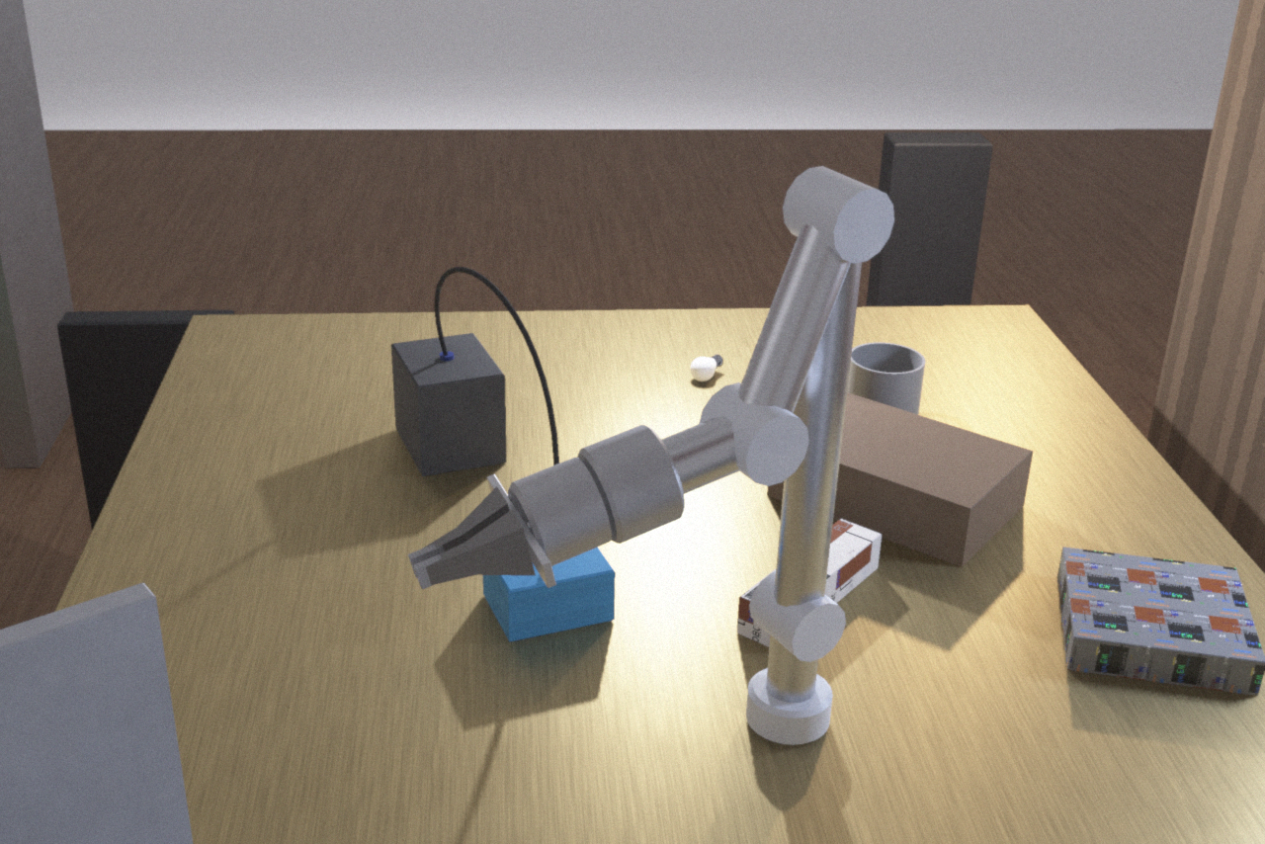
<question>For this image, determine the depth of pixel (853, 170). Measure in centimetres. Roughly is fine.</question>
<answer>549</answer>
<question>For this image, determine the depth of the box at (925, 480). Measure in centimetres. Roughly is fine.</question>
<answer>145</answer>
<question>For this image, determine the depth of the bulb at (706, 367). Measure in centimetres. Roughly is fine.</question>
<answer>179</answer>
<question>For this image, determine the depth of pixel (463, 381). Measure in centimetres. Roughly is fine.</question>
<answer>154</answer>
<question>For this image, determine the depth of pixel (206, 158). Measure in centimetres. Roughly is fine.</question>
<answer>542</answer>
